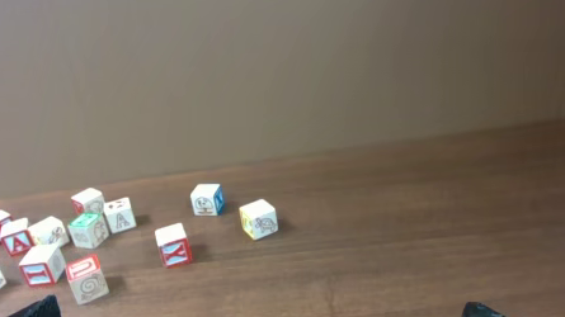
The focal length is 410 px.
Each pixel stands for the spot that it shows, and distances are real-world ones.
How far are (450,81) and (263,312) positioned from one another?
17.87 inches

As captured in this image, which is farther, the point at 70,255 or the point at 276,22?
the point at 276,22

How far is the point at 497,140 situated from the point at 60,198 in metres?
0.658

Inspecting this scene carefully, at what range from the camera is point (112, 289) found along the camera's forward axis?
15.62 inches

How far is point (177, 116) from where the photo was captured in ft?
1.984

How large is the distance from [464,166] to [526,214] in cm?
12.5

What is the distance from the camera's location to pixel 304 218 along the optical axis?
480mm

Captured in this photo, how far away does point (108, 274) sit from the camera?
419mm

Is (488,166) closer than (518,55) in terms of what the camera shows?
Yes

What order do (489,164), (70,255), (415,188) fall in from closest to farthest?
(70,255), (415,188), (489,164)

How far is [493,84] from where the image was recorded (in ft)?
2.084

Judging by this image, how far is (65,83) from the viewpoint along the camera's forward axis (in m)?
0.568

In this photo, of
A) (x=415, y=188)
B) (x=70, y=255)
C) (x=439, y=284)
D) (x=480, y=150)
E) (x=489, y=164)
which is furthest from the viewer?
(x=480, y=150)

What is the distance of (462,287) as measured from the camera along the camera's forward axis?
1.165 ft

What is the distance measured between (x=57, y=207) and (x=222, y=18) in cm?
35.8

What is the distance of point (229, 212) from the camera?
514 millimetres

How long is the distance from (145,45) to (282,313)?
0.403m

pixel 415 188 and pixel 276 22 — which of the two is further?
pixel 276 22

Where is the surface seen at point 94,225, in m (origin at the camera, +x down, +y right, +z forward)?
(0.078, -0.220, 0.466)

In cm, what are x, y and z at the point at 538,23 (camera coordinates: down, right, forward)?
(-19.0, 36.0, 60.3)

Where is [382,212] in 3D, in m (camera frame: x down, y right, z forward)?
(0.062, 0.114, 0.477)

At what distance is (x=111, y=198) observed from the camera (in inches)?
22.95

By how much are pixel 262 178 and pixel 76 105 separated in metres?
0.289
